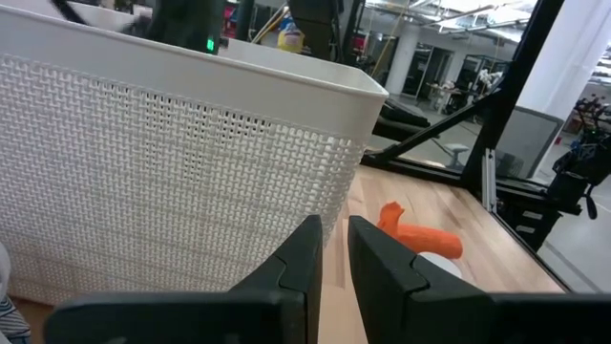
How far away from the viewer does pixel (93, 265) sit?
19.6 centimeters

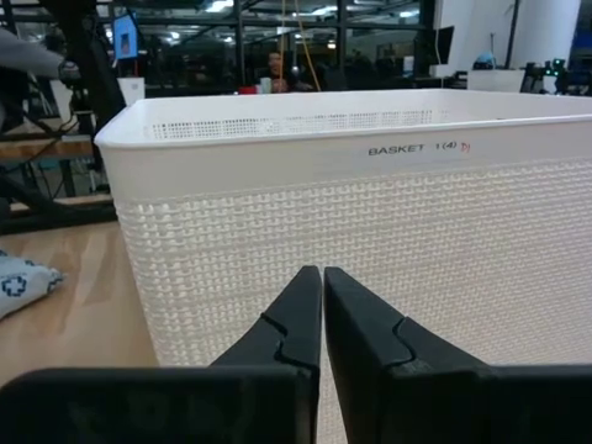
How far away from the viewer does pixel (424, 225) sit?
19.3 centimeters

